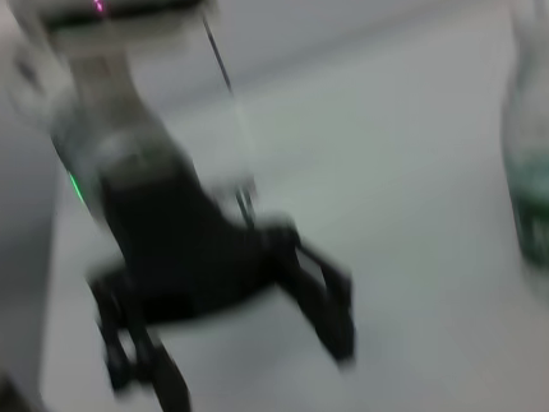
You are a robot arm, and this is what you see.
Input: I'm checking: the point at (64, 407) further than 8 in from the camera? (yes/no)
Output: Yes
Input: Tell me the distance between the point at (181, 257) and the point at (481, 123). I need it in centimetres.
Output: 41.1 cm
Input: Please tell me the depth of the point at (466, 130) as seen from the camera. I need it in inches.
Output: 27.0 in
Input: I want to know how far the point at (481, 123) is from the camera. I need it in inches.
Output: 27.3 in
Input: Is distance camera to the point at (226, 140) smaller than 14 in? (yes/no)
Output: No
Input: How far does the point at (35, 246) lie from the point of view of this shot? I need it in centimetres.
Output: 92.2 cm
